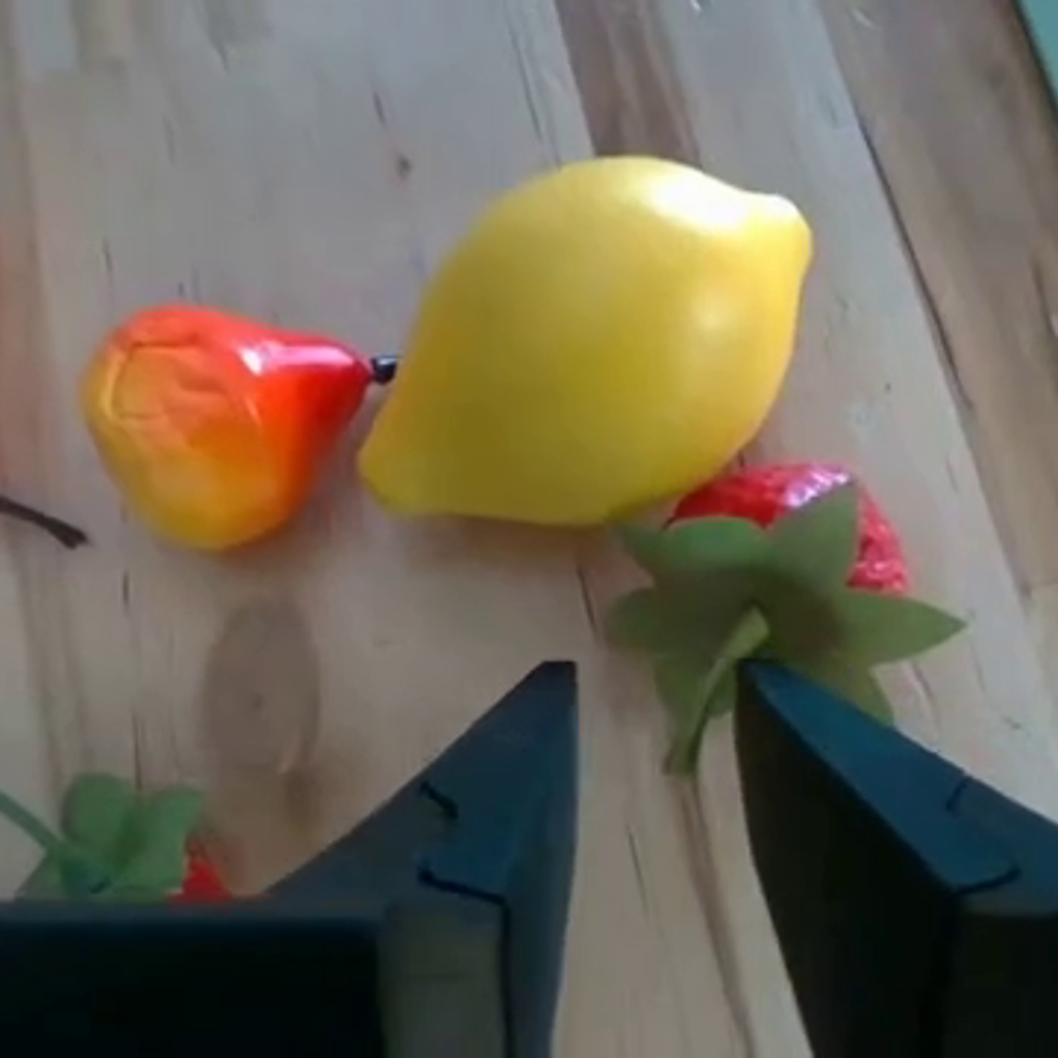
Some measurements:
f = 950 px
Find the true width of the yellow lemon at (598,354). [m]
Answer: 0.045 meters
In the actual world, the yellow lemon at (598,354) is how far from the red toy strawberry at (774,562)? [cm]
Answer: 3.1 centimeters
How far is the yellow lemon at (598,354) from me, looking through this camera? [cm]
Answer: 10.8 centimeters
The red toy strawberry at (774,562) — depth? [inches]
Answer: 4.2 inches
